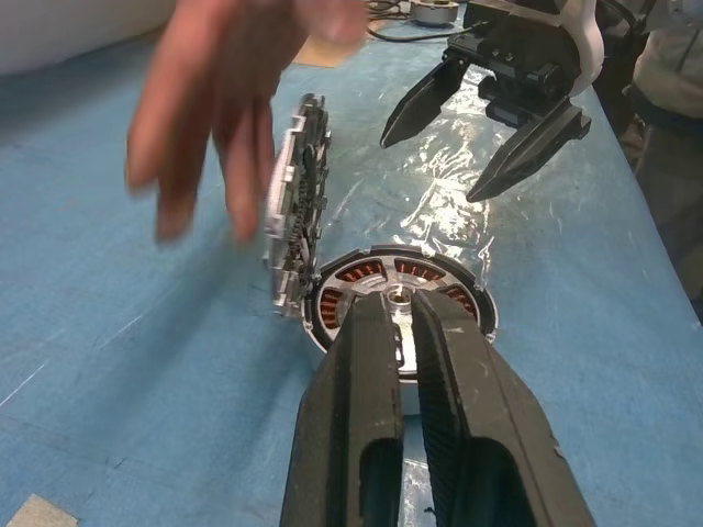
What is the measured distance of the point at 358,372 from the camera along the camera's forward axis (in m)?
0.07

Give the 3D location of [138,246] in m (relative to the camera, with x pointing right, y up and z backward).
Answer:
(-0.142, 0.012, -0.283)

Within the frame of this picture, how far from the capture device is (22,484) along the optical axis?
17.2 cm

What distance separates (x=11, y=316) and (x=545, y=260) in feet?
1.09

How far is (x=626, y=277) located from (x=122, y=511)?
31.5 cm

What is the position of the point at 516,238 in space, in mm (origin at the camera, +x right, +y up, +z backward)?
(119, 19, -316)

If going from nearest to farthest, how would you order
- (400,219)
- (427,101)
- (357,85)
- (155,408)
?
(155,408) → (427,101) → (400,219) → (357,85)

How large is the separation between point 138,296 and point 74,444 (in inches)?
3.47

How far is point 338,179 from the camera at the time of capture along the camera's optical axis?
0.36m

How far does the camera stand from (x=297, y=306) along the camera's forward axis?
199 mm

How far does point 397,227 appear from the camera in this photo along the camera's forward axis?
1.028ft

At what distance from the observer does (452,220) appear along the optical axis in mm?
325

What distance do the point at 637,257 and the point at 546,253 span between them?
6.8cm

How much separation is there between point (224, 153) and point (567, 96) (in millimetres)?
190

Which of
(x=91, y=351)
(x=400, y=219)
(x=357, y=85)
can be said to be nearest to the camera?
(x=91, y=351)

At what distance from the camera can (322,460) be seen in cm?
6.0

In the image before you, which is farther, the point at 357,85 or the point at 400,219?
the point at 357,85

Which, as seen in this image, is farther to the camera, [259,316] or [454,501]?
[259,316]

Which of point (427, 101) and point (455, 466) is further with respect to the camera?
point (427, 101)

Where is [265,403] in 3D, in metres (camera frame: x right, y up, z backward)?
(-0.042, -0.065, -0.202)

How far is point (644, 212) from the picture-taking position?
359 mm

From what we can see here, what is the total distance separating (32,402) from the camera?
7.82 inches

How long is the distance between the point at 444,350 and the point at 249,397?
15.2cm
